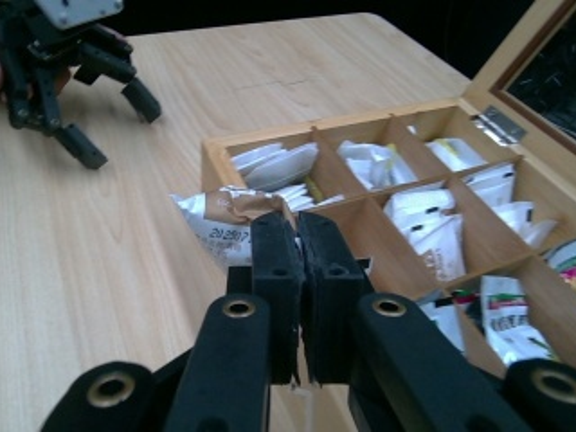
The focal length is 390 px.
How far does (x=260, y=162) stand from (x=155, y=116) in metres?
0.16

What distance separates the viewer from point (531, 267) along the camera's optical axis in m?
0.23

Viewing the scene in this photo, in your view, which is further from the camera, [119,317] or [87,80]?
[87,80]

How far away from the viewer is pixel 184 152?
356mm

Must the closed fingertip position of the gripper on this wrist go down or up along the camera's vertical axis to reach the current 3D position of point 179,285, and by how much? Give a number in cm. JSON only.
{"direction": "down", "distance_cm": 4.1}

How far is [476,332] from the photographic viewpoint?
7.60 inches

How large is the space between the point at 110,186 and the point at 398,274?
0.23 m

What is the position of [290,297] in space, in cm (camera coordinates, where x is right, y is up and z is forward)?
(0.0, -1.6, 7.7)

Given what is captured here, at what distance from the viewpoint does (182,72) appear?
444 millimetres

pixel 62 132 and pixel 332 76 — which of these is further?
pixel 332 76

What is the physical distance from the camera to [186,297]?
0.856 feet

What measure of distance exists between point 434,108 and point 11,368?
348mm

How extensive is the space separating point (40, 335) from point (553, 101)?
2.15 metres

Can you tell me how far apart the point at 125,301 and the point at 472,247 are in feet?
0.76

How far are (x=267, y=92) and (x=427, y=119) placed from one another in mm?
187

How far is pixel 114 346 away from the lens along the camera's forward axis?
0.23 m

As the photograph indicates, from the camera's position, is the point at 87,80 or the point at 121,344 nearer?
the point at 121,344

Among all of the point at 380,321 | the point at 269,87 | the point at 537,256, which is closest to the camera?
the point at 380,321

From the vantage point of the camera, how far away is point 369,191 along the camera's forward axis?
0.25 meters

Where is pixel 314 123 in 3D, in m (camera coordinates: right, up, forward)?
(0.018, 0.067, 0.287)

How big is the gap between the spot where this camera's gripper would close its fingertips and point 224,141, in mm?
162

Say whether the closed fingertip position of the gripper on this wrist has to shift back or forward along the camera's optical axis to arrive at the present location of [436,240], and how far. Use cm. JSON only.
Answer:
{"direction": "forward", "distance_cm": 13.9}

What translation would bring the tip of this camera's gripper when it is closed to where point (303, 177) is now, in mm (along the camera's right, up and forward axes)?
(10, 35, 177)

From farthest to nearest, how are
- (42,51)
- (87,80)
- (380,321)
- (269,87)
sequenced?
(269,87) > (87,80) > (42,51) > (380,321)

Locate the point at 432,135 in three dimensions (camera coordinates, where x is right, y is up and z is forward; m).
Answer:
(0.125, 0.070, 0.350)

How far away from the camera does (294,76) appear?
18.61 inches

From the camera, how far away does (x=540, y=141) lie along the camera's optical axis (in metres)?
0.30
